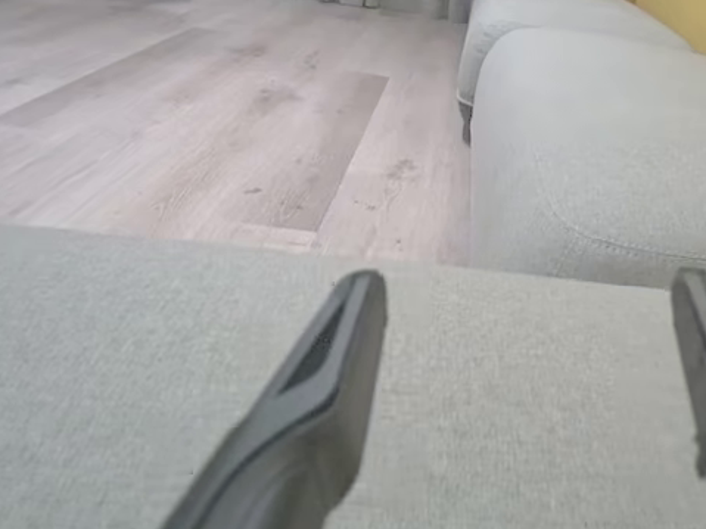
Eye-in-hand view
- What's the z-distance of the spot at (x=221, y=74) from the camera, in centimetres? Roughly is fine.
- I'd say 214 cm.
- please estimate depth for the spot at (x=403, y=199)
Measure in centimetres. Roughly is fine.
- That's 147 cm.
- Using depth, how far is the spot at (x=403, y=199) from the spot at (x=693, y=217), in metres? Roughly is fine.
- Close to 0.89 m.
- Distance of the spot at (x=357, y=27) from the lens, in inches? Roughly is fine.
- Around 118 in.
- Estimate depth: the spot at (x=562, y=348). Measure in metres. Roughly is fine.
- It's about 0.35 m away.
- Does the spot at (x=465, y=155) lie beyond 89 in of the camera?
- No.
